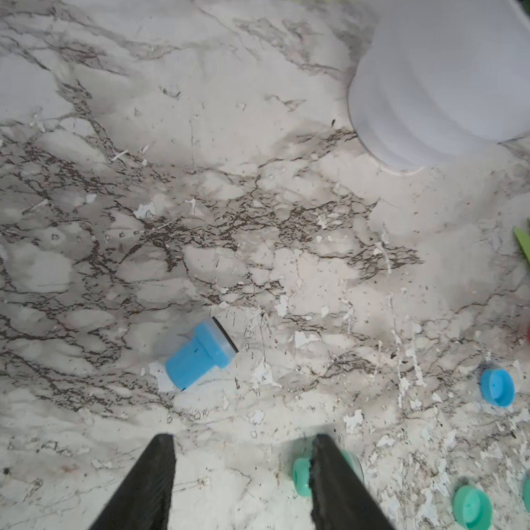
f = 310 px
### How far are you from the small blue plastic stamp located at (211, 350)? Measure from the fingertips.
7.0 cm

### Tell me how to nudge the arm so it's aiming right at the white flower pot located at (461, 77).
right 11.4 cm / up 9.8 cm

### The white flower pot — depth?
15.9 cm

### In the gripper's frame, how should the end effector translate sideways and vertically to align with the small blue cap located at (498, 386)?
right 20.1 cm / down 9.6 cm

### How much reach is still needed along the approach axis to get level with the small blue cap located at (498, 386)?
11.4 cm

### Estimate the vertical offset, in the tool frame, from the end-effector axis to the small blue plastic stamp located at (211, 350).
down 2.1 cm

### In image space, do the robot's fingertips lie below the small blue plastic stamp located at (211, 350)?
yes

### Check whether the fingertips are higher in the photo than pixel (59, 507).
yes

